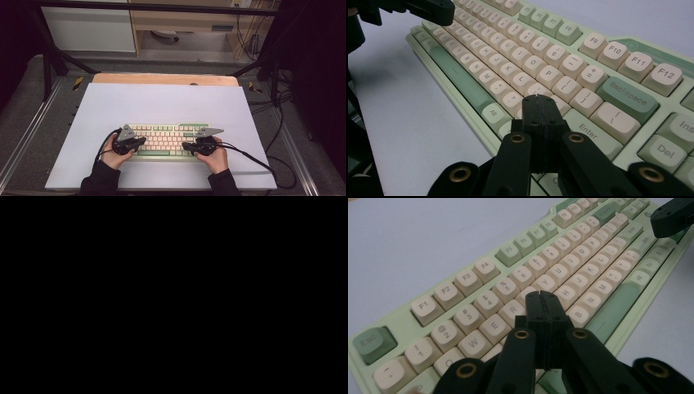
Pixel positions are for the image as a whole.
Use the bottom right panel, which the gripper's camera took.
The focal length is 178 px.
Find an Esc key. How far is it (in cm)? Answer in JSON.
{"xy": [372, 342], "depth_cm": 11.3}
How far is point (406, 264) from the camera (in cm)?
20.2
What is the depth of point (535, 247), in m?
0.180
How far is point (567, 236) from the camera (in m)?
0.183
